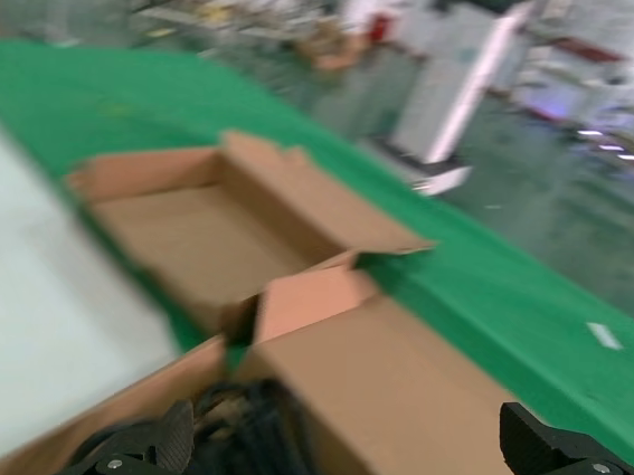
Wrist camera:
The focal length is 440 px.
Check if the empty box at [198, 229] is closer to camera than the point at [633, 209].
yep
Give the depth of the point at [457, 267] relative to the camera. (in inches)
24.8 inches
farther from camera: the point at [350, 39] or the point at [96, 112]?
the point at [350, 39]
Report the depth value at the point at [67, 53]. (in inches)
32.2 inches
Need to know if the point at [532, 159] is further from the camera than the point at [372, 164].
yep
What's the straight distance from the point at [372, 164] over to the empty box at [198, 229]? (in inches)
17.5 inches
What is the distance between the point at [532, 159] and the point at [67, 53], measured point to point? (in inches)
180.8 inches
